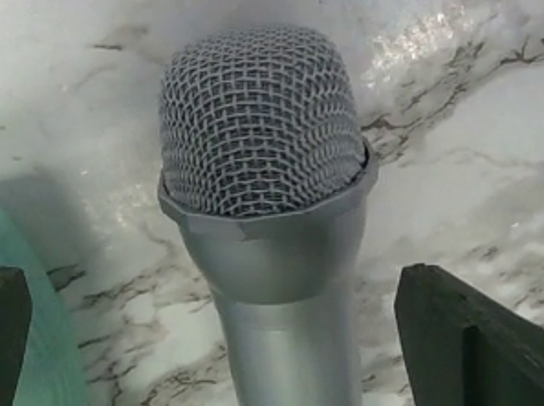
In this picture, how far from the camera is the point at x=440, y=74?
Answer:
186 mm
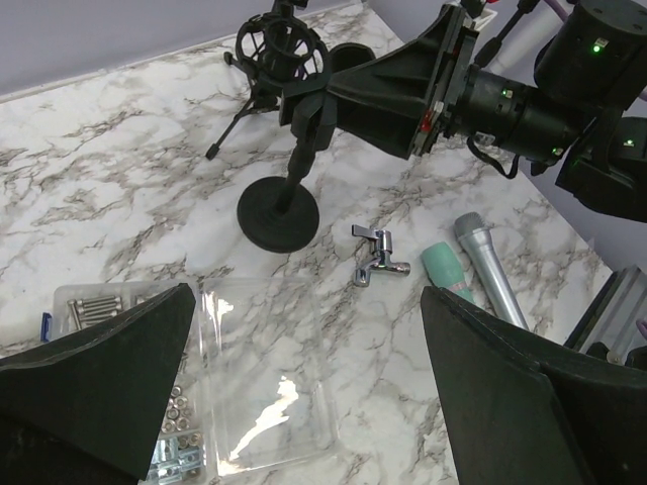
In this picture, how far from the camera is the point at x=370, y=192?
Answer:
600 mm
